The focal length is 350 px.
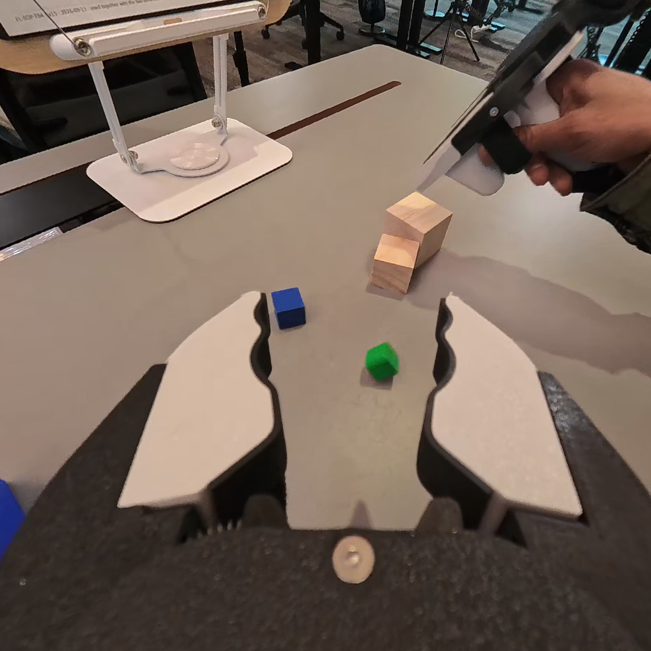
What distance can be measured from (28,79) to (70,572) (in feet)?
3.827

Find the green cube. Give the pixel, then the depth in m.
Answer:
(381, 360), 0.273 m

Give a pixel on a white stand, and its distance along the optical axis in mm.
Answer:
(188, 172), 458 mm

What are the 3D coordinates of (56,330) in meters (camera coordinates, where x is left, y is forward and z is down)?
(0.231, 0.326, 0.003)

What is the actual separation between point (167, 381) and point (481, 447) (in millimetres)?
73

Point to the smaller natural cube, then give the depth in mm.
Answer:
[393,264], 323 mm

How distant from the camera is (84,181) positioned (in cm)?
45.5

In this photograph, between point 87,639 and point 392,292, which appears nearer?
point 87,639

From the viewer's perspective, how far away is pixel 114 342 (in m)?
0.318

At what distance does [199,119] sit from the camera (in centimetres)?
55.6

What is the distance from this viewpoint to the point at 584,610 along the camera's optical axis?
0.042 metres

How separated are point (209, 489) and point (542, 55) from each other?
0.297 m

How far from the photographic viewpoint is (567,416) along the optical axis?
0.073m

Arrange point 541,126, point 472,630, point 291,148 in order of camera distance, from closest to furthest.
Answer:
point 472,630 < point 541,126 < point 291,148

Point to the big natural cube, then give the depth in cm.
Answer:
(425, 228), 33.4 cm

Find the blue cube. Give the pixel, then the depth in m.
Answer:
(288, 307), 0.308 m

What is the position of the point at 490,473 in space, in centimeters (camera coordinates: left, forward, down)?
(-3.1, 6.3, 2.8)

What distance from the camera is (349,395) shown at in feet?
0.939

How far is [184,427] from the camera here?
76mm

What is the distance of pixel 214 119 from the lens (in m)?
0.500

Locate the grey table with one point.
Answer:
[168,355]

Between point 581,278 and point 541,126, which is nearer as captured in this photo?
point 541,126

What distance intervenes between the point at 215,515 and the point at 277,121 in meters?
0.614
